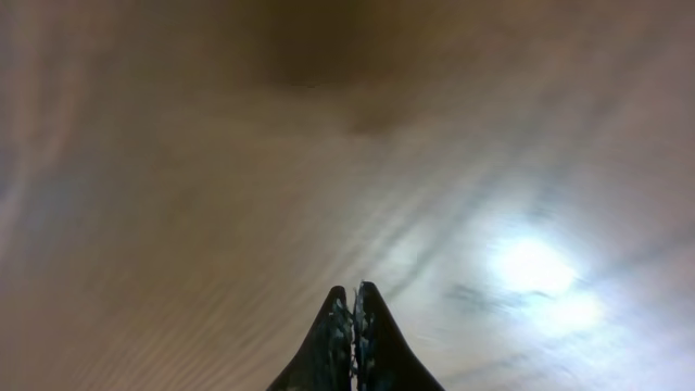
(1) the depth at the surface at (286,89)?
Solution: 14.3 centimetres
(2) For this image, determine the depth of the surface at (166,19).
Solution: 14.1 centimetres
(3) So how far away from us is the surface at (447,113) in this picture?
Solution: 13.6 centimetres
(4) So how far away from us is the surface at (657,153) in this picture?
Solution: 12.9 centimetres
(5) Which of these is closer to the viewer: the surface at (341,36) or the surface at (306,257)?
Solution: The surface at (341,36)
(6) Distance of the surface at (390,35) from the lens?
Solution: 13.0 centimetres
